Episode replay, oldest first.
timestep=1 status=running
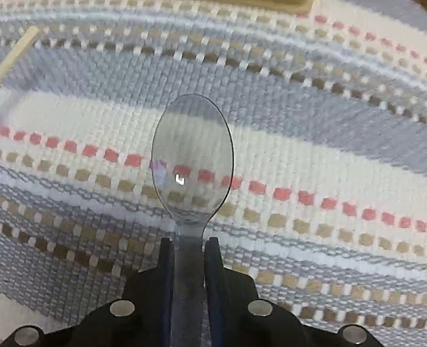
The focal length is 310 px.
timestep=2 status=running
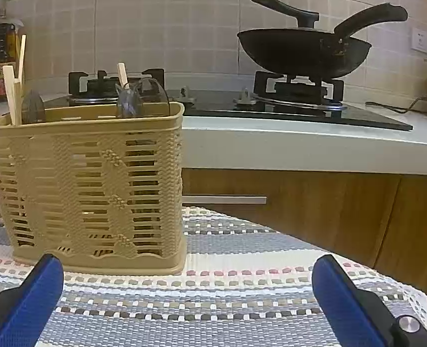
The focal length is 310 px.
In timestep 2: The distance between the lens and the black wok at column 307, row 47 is 54.1 centimeters.
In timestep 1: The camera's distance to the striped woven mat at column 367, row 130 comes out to 16.5 centimeters.
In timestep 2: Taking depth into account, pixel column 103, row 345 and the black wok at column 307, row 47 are 57.3 centimeters apart.
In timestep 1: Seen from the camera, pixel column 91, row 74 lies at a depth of 17.1 centimeters.
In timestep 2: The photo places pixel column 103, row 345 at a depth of 19.2 centimeters.
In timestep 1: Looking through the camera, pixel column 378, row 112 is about 16.8 centimeters away.
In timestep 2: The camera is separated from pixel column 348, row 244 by 46.6 centimeters.
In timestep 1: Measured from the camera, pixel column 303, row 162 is 15.9 centimeters away.
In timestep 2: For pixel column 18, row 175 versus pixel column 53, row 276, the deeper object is pixel column 18, row 175.
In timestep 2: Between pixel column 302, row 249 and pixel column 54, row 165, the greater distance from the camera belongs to pixel column 302, row 249.
